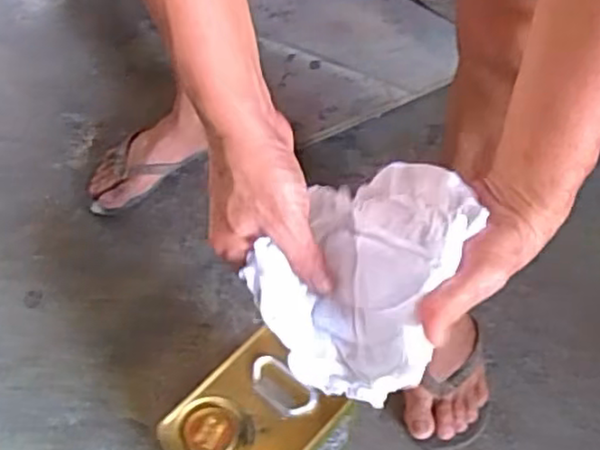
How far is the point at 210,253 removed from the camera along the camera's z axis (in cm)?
95.8

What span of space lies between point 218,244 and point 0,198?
75.6 cm

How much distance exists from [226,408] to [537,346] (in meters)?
0.502

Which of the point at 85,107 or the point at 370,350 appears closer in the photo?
the point at 370,350

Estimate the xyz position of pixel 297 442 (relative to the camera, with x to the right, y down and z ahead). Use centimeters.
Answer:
(-0.2, 18.2, 56.0)

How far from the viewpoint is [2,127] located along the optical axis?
3.822 ft

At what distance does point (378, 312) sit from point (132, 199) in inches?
26.34

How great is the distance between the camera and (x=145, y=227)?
1.007m

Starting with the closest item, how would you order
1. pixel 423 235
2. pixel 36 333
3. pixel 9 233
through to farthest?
1. pixel 423 235
2. pixel 36 333
3. pixel 9 233

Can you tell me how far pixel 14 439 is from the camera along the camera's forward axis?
0.834 meters

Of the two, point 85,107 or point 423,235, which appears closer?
point 423,235

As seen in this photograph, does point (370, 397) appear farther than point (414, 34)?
No

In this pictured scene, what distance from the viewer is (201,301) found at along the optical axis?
3.009 ft

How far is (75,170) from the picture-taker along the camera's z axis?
1078 mm

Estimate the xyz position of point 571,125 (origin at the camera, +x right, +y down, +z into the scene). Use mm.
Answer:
(164, -60, 413)

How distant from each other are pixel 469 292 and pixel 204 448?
27.3 centimetres

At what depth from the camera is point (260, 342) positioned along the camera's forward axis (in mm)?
606

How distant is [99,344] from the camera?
896 millimetres

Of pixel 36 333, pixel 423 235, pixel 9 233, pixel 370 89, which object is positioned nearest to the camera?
pixel 423 235

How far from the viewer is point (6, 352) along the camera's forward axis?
2.939 ft

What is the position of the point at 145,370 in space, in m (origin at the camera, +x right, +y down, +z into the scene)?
(-0.203, 0.191, 0.871)

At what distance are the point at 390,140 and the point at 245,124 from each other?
2.436 feet

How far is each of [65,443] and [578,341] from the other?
2.247 feet
